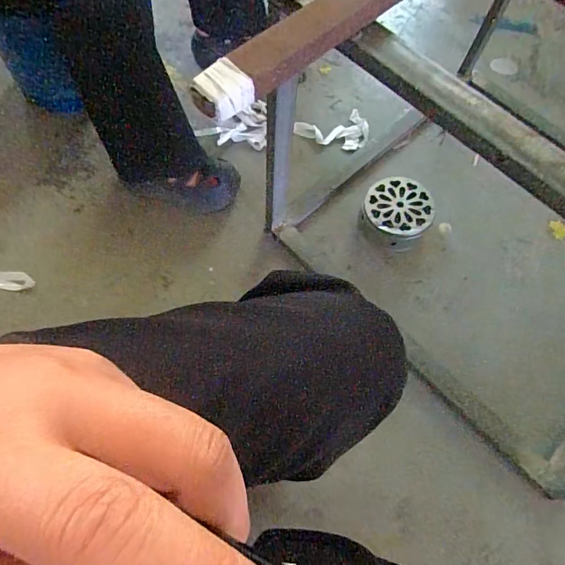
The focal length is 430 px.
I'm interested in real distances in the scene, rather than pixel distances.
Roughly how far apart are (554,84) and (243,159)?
790mm

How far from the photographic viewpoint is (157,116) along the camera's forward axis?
78.7cm

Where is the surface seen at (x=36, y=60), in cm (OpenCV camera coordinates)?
(-43.9, -39.7, 76.5)

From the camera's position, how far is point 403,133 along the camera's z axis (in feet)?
3.16

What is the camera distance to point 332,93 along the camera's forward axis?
102.4 cm

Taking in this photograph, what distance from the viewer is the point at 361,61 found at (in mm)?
414

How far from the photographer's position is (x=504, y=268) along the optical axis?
0.86m

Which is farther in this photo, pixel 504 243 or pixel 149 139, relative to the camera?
pixel 504 243

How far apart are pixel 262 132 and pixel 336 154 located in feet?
0.57

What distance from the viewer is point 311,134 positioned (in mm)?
960

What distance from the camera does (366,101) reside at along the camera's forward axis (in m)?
1.01

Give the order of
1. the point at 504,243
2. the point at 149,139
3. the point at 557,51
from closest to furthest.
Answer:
the point at 149,139 → the point at 504,243 → the point at 557,51

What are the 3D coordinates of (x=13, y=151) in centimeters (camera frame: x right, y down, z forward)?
(-57.8, -28.1, 92.2)

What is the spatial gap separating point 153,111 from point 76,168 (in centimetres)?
26.8

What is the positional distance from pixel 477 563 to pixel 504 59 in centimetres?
110.1

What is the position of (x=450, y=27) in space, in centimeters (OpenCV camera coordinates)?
(43.1, -65.7, 110.4)

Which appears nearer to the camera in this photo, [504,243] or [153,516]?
[153,516]

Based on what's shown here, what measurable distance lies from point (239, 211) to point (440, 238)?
1.388 ft

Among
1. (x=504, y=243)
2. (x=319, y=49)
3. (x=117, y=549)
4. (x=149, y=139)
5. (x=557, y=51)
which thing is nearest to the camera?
(x=117, y=549)

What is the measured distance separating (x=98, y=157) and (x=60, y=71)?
0.19 metres

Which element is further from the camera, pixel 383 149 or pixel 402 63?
pixel 383 149

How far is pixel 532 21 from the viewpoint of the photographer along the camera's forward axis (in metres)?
1.12

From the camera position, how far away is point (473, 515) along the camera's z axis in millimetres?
680
